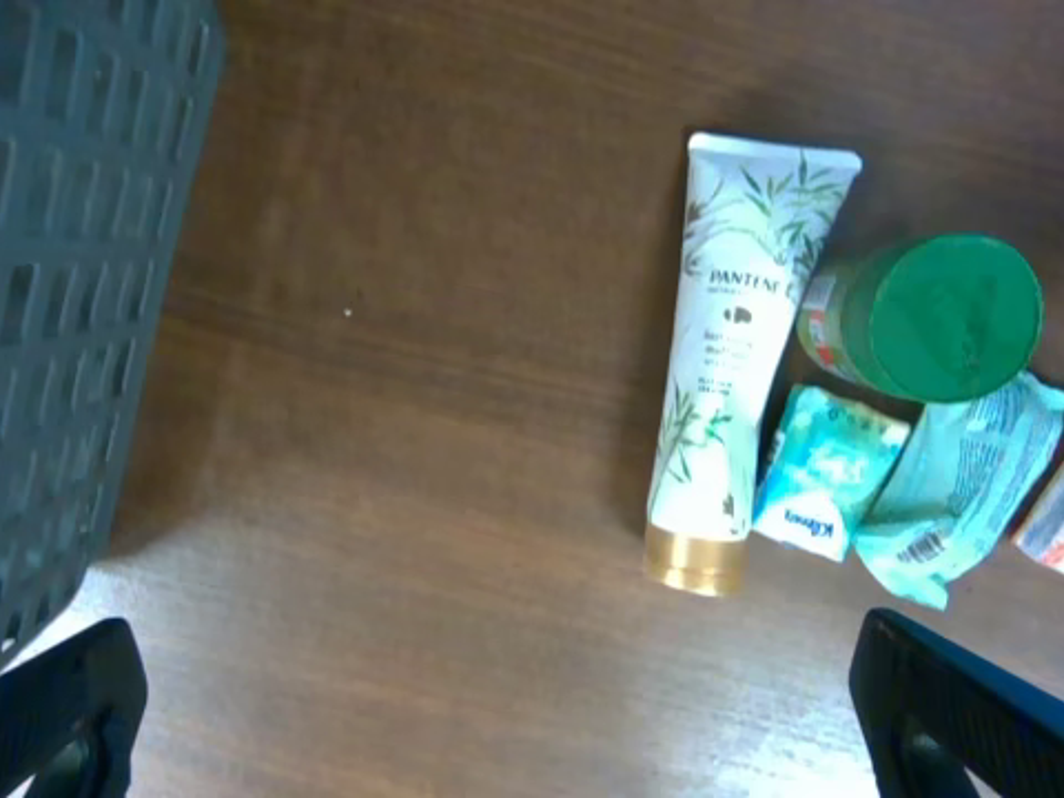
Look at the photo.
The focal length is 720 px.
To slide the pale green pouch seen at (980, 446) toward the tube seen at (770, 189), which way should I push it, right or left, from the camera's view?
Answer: left
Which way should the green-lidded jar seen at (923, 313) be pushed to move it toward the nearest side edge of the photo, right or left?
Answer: right
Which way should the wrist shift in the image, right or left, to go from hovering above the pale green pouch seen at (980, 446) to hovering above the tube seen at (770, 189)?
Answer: left
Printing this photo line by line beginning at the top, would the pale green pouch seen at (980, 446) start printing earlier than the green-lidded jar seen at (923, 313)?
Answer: no
